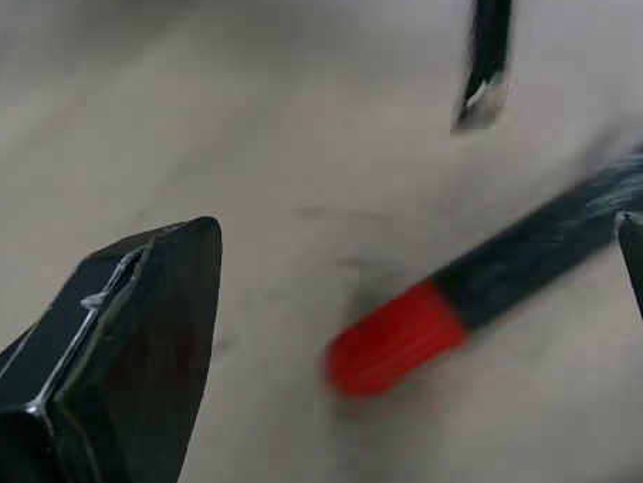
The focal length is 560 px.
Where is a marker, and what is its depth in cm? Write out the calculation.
Pixel: (530, 252)
Endpoints: (511, 226), (547, 283)
Size in pixels = √((547 − 511)² + (283 − 226)²) = 67 px
Actual size ≈ 1.6 cm
Depth = focal length × actual size / size in pixels = 560 × 1.6 / 67 = 13.4 cm
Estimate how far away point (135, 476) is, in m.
0.064
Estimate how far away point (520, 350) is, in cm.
13.1
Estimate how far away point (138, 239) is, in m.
0.083
